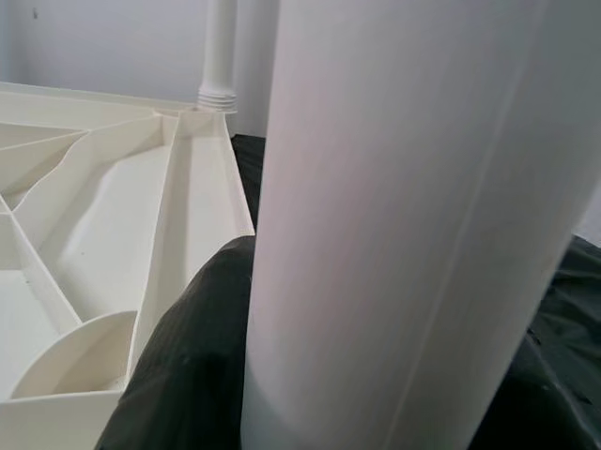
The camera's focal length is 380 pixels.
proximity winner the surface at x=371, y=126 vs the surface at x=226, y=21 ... the surface at x=371, y=126
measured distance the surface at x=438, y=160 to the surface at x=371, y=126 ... 0.4 inches
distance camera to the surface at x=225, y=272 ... 2.7 inches
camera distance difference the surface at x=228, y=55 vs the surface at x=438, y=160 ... 18.4 inches
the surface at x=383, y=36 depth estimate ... 1.7 inches
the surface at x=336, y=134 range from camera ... 1.9 inches
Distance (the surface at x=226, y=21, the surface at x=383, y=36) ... 20.9 inches
